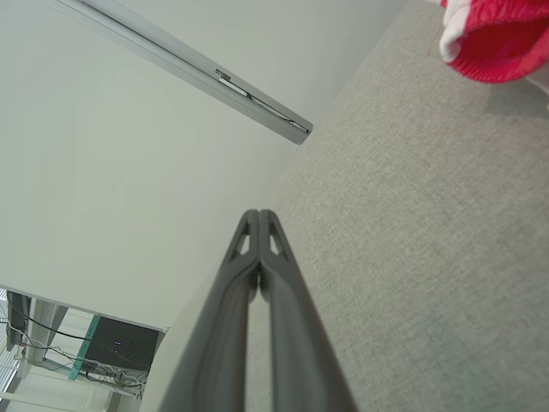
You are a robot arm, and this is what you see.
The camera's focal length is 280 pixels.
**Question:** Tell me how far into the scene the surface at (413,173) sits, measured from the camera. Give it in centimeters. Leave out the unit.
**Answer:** 19.2

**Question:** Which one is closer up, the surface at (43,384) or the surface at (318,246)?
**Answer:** surface at (318,246)

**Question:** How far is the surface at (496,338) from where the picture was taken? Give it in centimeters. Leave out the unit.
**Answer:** 12.0

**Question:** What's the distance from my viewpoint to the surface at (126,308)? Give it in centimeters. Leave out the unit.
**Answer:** 102.8

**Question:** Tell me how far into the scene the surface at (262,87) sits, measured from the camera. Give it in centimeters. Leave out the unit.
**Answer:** 62.0

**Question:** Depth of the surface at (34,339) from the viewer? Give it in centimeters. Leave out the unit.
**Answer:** 127.9

